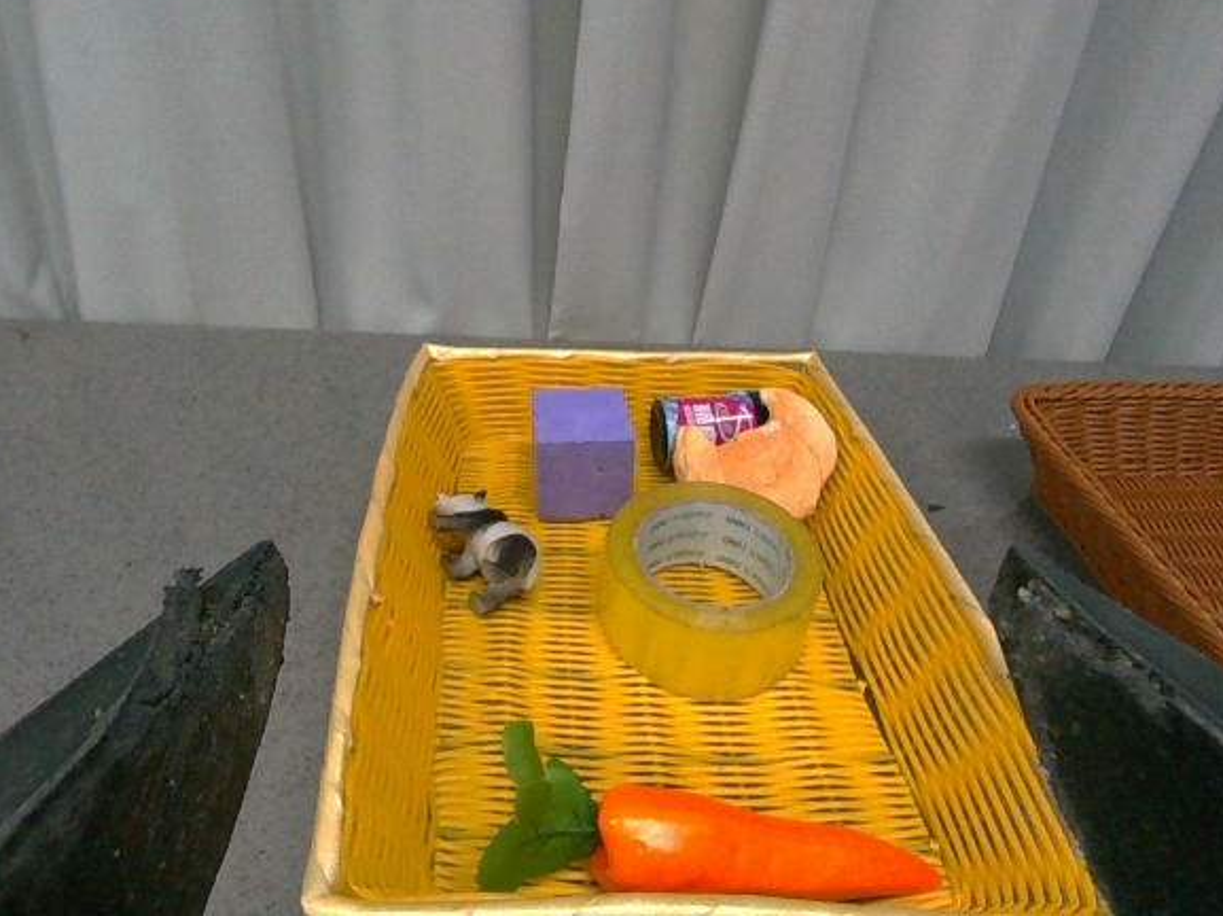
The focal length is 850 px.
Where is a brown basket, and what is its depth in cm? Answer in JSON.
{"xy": [1132, 459], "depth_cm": 58.6}
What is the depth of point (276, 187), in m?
0.654
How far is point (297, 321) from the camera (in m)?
0.724
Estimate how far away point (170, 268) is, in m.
0.695
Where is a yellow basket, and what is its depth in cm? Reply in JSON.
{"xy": [891, 734], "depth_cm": 40.1}
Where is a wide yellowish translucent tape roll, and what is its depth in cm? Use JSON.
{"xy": [709, 652], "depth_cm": 39.8}
